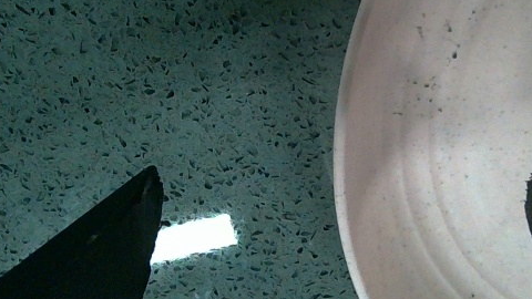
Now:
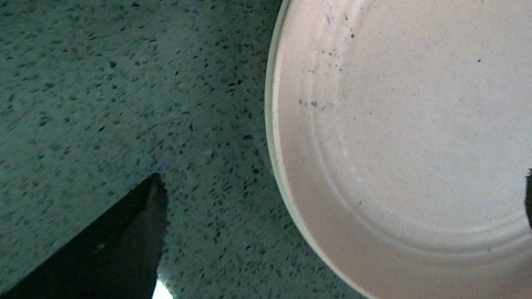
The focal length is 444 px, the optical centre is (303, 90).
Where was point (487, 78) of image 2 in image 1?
out of view
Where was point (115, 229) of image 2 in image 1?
on the gripper
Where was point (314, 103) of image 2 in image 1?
moved
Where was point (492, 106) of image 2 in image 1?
out of view
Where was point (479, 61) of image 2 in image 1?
out of view
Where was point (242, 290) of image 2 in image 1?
out of view
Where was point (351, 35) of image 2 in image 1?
moved
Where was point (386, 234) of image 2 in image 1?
out of view
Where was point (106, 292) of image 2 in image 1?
on the gripper
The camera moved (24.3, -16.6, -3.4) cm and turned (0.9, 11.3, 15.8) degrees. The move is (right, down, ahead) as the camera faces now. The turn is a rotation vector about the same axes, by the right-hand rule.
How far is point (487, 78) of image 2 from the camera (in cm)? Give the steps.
In image 1: out of view, so can't triangulate
Estimated depth ~ 21.8 cm
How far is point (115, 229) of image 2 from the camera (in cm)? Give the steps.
In image 1: it moves with the camera, so can't triangulate
Estimated depth ~ 7.7 cm
